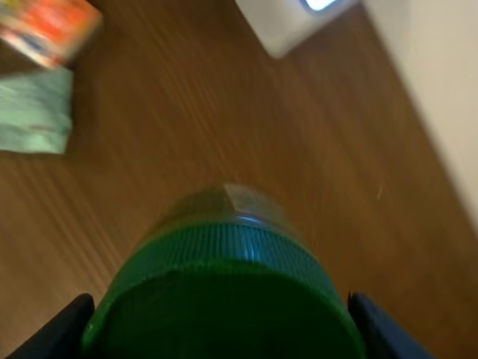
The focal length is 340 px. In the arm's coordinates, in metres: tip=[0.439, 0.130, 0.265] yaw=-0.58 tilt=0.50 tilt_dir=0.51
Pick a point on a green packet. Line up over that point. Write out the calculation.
Green packet: at (4, 112)
Going straight down, the gripper lands at: (214, 315)
Gap right in the image ≈ -0.127 m
Gap up in the image ≈ 0.101 m
Image right, in the arm's axes = (cos(yaw), sin(yaw)) = (cos(-0.58), sin(-0.58)) = (0.836, -0.548)
Image up, in the arm's axes = (-sin(yaw), cos(yaw)) = (0.548, 0.836)
Move = gap right · image right + gap up · image up = -0.127 · (0.836, -0.548) + 0.101 · (0.548, 0.836) = (-0.051, 0.154) m
Goal = tip + move = (0.439, 0.130) + (-0.051, 0.154) = (0.388, 0.284) m
Length of the move = √((-0.051)² + 0.154²) = 0.162 m
Lined up before moving (within 0.02 m)? 0.162 ≥ 0.02, so no
